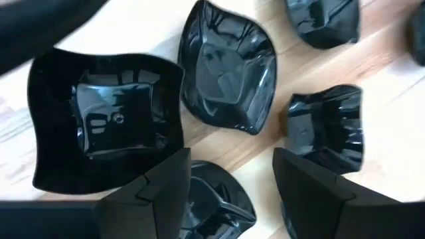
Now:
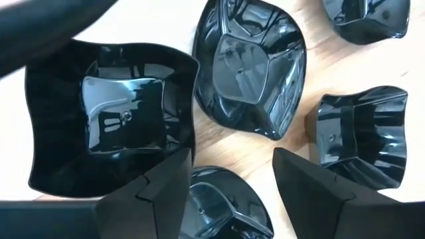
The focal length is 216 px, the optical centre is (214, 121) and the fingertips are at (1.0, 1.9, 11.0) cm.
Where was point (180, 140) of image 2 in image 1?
[169, 139]
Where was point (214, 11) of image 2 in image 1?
[195, 24]
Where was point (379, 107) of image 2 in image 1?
[343, 102]
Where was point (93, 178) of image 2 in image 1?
[92, 176]
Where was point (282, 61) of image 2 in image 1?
[255, 66]
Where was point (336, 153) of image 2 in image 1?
[309, 144]
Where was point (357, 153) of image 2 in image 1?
[326, 144]
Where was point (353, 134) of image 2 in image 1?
[322, 127]
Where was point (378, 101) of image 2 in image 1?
[341, 98]
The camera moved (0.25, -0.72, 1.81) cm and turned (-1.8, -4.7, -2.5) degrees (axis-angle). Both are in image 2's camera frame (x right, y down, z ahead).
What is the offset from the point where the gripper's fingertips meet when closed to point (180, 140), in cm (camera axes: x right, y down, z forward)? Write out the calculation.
Match in image 1: (169, 139)
Lens distortion: small
Without the rotation = (169, 139) rotated by (1.8, 4.7, 2.5) degrees = (187, 130)
Parallax in y = 130 − 140 = -10 px
Pixels from centre = 130 − 121 = 9 px
Depth = (focal length × move down − pixels from centre × move ahead) ÷ parallax = (216 × (-0.72) − 9 × 1.81) ÷ (-10) = (-155.52 − 16.29) ÷ (-10) = -171.81 ÷ (-10) = 17.2 cm
Right of the camera = (x − centre x) × depth ÷ focal length = (180 − 214) × 17.2 ÷ 216 = -2.7 cm
Down from the camera = (y − centre y) × depth ÷ focal length = (140 − 121) × 17.2 ÷ 216 = 1.5 cm
From the fingertips = (right, down, depth) − fingertips = (-2.7, 1.5, 17.2) − (1.0, 1.9, 11.0) = (-3.7, -0.4, 6.2) cm
Would the fingertips close on that exact spot? no
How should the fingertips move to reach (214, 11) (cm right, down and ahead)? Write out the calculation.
Match in image 1: (195, 24)
Lens distortion: small
Without the rotation = (195, 24) rotated by (1.8, 4.7, 2.5) degrees = (217, 16)
Parallax in y = 16 − 11 = 5 px, too small to triangulate
Depth ≈ 15.1 cm
Right of the camera = (x − centre x) × depth ÷ focal length = (214 − 214) × 15.1 ÷ 216 = 0.0 cm
Down from the camera = (y − centre y) × depth ÷ focal length = (11 − 121) × 15.1 ÷ 216 = -7.7 cm
From the fingertips = (right, down, depth) − fingertips = (0.0, -7.7, 15.1) − (1.0, 1.9, 11.0) = (-1.0, -9.6, 4.1) cm
Would the fingertips close on that exact spot? no
